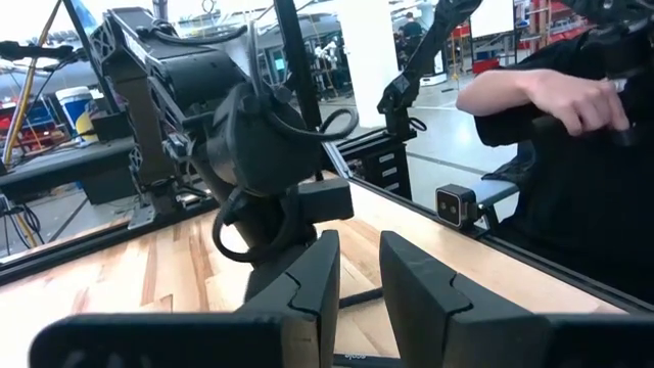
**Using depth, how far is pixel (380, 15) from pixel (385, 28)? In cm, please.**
~13.1 cm

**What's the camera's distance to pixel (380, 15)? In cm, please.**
~342.5 cm

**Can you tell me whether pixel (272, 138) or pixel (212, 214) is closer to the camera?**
pixel (272, 138)

